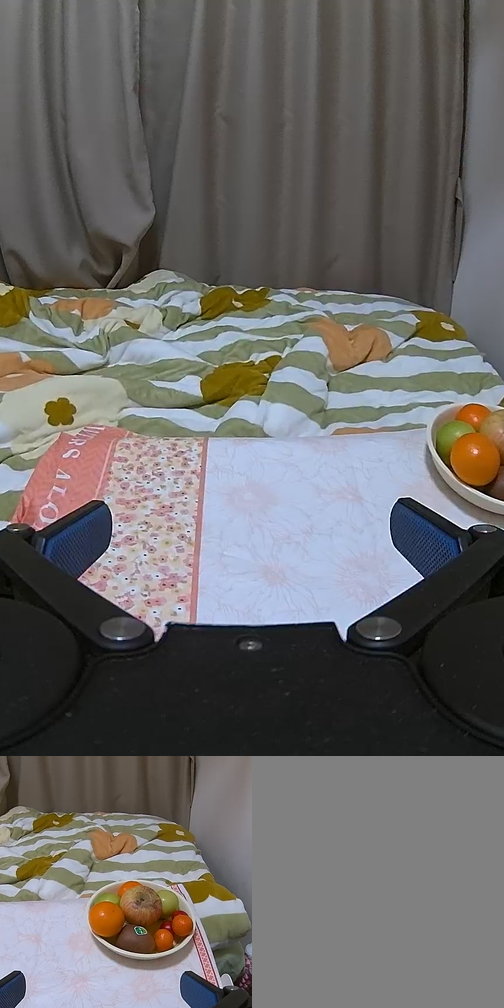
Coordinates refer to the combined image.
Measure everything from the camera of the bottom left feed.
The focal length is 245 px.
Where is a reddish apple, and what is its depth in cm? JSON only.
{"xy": [140, 905], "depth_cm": 38.9}
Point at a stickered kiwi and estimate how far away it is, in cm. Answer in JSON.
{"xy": [135, 938], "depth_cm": 37.8}
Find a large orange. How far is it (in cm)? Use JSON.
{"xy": [107, 919], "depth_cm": 38.0}
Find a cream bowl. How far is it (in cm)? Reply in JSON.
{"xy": [166, 953], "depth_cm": 36.6}
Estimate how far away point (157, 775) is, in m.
1.328
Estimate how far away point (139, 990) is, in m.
0.358
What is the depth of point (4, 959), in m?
0.399
